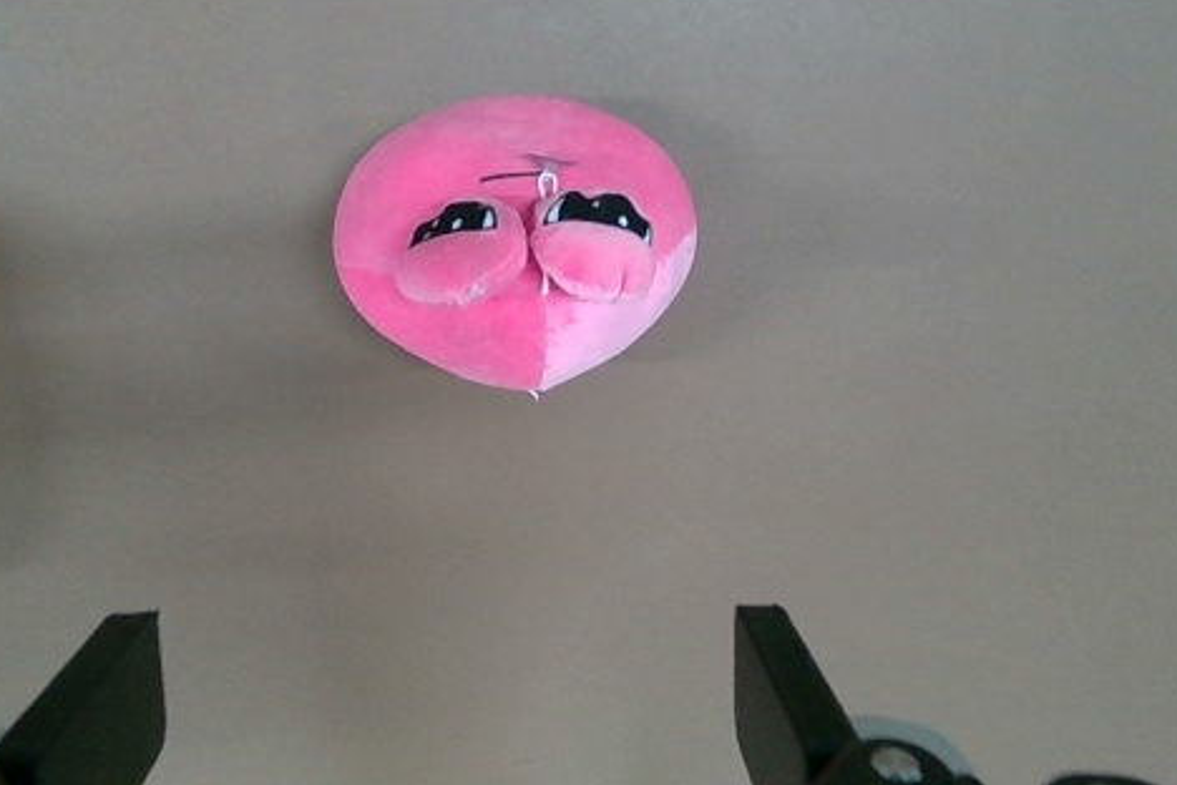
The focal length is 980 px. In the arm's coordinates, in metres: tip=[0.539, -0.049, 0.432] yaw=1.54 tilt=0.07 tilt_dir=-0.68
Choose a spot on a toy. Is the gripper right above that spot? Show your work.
Toy: pixel (514, 265)
Where the gripper would land: (511, 293)
Offset right in the image ≈ 0.003 m
Offset up in the image ≈ 0.018 m
Image right, in the arm's axes = (cos(yaw), sin(yaw)) = (cos(1.54), sin(1.54)) = (0.031, 1.000)
Image up, in the arm's axes = (-sin(yaw), cos(yaw)) = (-1.000, 0.031)
Move = offset right · image right + offset up · image up = 0.003 · (0.031, 1.000) + 0.018 · (-1.000, 0.031) = (-0.018, 0.004) m
Goal = tip + move = (0.539, -0.049) + (-0.018, 0.004) = (0.521, -0.045) m
Distance to move = √((-0.018)² + 0.004²) = 0.018 m
Lined up (within 0.02 m)? 0.018 < 0.02, so yes
